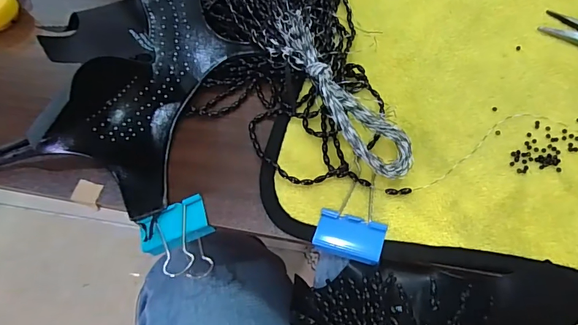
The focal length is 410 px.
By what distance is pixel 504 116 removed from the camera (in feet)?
0.81

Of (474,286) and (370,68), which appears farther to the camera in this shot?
(370,68)

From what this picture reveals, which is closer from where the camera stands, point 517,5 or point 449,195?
point 449,195

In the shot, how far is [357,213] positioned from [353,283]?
1.61 inches

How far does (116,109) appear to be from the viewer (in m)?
0.29

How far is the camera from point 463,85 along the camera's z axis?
26.0 cm

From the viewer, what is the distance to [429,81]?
0.877 feet

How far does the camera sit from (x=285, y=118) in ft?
0.91

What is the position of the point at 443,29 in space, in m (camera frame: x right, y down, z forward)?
(0.113, -0.098, 0.280)

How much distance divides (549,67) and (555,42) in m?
0.02

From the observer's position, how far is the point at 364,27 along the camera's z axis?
293 millimetres

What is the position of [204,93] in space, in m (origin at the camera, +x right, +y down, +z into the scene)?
(-0.058, -0.049, 0.296)

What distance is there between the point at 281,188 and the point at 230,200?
33 mm

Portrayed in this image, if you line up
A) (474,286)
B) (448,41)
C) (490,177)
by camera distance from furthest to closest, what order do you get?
(448,41) → (490,177) → (474,286)

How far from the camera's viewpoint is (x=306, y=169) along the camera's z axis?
10.16 inches

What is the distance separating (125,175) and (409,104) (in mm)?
191

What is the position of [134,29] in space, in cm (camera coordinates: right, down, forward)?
(-10.2, -9.0, 28.6)

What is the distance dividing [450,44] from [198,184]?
0.20 metres

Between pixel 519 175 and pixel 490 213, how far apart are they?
31 millimetres

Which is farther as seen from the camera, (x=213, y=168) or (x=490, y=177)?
(x=213, y=168)

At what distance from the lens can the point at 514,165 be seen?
0.23 metres

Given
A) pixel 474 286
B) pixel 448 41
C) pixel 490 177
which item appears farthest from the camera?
pixel 448 41

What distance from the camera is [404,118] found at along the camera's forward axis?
0.26 metres
